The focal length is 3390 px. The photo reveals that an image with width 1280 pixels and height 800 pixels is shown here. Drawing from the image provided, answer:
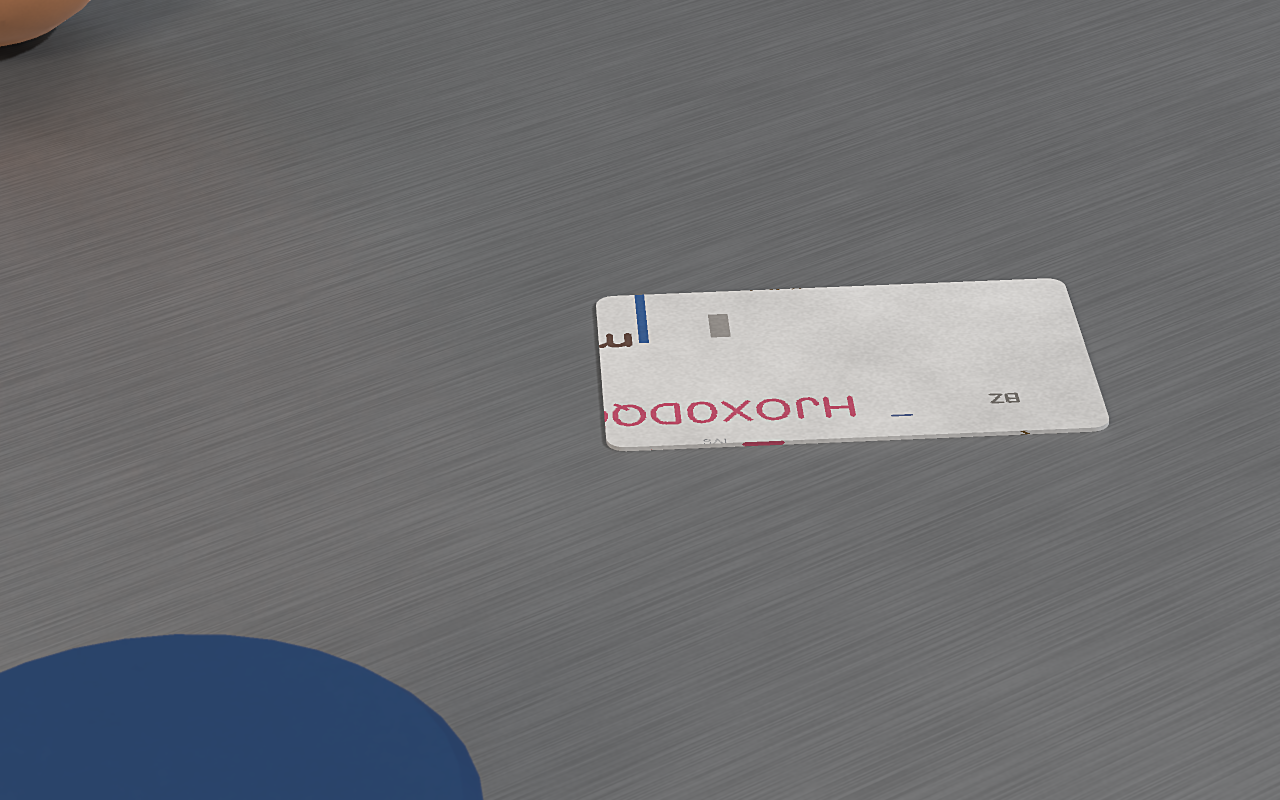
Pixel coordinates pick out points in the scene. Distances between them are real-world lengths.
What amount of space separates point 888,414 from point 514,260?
3.54 inches

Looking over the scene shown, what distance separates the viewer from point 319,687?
0.341m

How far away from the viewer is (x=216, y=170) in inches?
26.40

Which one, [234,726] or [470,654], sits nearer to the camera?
[234,726]

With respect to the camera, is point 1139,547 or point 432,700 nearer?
point 432,700

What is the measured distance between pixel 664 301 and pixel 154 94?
0.466 feet

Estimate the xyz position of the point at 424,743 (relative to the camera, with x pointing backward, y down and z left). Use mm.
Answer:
(-333, 34, 21)

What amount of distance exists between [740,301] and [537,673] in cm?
12.1

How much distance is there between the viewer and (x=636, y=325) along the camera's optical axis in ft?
2.003

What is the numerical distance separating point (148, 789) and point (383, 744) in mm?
23

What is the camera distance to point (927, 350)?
600mm

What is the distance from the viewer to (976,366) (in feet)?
1.952

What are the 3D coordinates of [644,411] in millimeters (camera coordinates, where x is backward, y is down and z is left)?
(-584, 2, -1)

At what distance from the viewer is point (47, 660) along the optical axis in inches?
13.64

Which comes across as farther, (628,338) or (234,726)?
(628,338)

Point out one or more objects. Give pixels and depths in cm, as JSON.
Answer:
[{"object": "card", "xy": [844, 365], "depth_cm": 59.6}]

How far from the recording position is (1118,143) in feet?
2.208

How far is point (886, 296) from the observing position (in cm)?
61.8
